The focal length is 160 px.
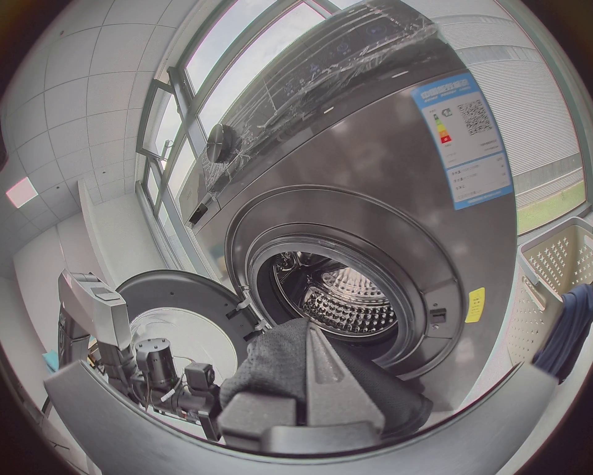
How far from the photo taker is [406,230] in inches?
5.43

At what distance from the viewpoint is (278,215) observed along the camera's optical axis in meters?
0.221

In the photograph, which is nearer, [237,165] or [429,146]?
[429,146]

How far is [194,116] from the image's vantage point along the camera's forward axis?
46.75 inches

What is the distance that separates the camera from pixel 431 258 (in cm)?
13.3

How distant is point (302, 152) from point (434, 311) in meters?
0.246

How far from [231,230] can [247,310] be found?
0.698ft

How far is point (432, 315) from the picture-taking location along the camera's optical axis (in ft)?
0.503

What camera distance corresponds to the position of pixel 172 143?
4.881 ft

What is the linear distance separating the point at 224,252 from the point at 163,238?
3.449m

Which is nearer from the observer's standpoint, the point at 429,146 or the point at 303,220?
the point at 429,146

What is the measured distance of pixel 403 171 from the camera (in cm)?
11.7

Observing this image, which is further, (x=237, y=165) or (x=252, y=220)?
(x=252, y=220)

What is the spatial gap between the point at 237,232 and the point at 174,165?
7.436 ft

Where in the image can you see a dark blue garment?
(565, 333)

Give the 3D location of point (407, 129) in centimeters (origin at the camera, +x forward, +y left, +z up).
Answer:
(10.0, -9.1, 8.9)

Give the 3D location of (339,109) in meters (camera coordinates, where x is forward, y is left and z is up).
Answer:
(0.120, -0.039, 0.115)

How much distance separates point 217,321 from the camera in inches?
12.93
